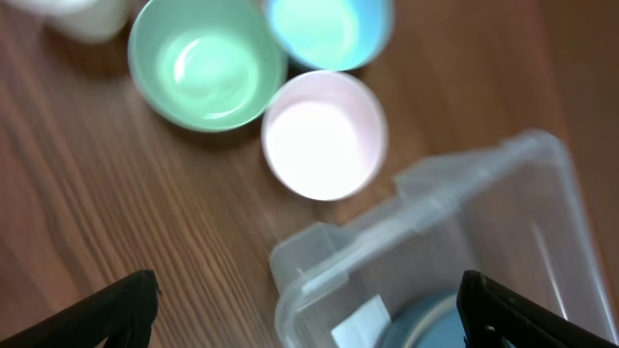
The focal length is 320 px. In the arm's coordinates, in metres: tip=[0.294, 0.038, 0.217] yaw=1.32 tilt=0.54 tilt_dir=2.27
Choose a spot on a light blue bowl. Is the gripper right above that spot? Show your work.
Light blue bowl: at (332, 32)
Where the gripper would land: (232, 202)
Offset right in the image ≈ 0.103 m
Offset up in the image ≈ 0.183 m
Image right, in the arm's axes = (cos(yaw), sin(yaw)) = (cos(1.32), sin(1.32)) = (0.248, 0.969)
Image up, in the arm's axes = (-sin(yaw), cos(yaw)) = (-0.969, 0.248)
Move = offset right × image right + offset up × image up = 0.103 × (0.248, 0.969) + 0.183 × (-0.969, 0.248) = (-0.152, 0.145) m
Goal = tip + move = (0.294, 0.038) + (-0.152, 0.145) = (0.142, 0.183) m
Distance to move = √((-0.152)² + 0.145²) = 0.210 m
Lined up (within 0.02 m)? 0.210 ≥ 0.02, so no
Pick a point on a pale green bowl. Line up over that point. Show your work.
Pale green bowl: at (207, 57)
Where the gripper would land: (232, 202)
Offset right in the image ≈ -0.026 m
Offset up in the image ≈ 0.141 m
Image right, in the arm's axes = (cos(yaw), sin(yaw)) = (cos(1.32), sin(1.32)) = (0.248, 0.969)
Image up, in the arm's axes = (-sin(yaw), cos(yaw)) = (-0.969, 0.248)
Move = offset right × image right + offset up × image up = -0.026 × (0.248, 0.969) + 0.141 × (-0.969, 0.248) = (-0.143, 0.010) m
Goal = tip + move = (0.294, 0.038) + (-0.143, 0.010) = (0.151, 0.048) m
Distance to move = √((-0.143)² + 0.010²) = 0.143 m
Lined up already (within 0.02 m)? 0.143 ≥ 0.02, so no
